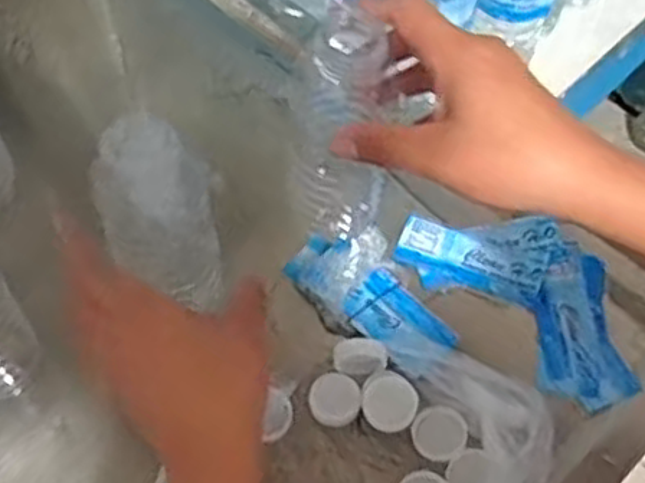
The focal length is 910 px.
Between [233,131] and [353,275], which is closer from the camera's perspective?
[353,275]

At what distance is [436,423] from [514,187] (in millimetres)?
182

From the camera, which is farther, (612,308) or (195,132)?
(195,132)

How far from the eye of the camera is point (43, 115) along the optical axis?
76.3cm

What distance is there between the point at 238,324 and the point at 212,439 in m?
0.060

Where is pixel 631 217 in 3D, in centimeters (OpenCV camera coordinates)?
(13.4, -1.0, 39.9)

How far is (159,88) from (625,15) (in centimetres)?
37.6

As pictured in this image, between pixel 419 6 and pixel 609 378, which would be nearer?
pixel 419 6

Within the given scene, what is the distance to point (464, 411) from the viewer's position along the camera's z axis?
1.731 feet

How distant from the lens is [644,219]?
398 mm

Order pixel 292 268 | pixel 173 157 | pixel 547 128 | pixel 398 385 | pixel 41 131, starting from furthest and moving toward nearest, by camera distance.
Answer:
pixel 41 131 → pixel 292 268 → pixel 398 385 → pixel 173 157 → pixel 547 128

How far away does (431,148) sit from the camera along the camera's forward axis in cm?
41.3

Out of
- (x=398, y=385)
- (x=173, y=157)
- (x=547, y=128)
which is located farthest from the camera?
(x=398, y=385)

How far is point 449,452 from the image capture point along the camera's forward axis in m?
0.520

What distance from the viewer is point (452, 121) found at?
0.411 m

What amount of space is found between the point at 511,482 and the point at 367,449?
8.4 centimetres

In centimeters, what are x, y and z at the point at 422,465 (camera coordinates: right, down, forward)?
(5.8, 13.0, 52.0)

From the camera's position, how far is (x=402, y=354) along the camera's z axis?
543 mm

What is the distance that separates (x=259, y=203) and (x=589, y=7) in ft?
1.073

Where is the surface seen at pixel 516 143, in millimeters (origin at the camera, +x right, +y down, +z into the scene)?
(84, -42, 398)

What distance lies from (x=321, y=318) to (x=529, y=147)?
0.700 ft

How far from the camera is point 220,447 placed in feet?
1.342

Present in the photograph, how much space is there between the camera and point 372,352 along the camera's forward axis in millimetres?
540
